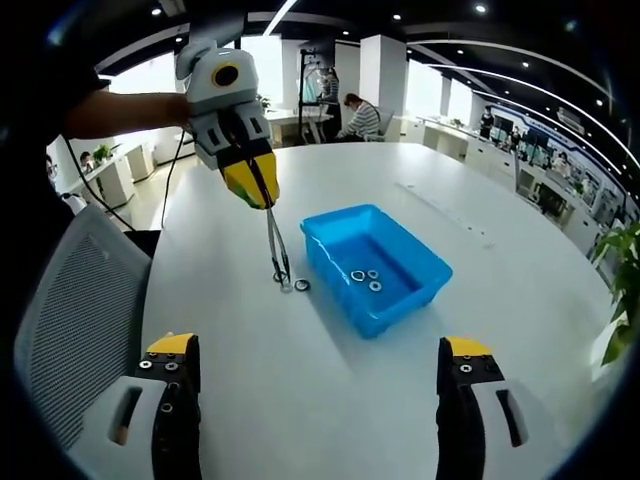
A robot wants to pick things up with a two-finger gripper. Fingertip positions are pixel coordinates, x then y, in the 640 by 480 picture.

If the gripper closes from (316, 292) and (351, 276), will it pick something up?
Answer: Yes

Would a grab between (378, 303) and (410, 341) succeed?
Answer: Yes

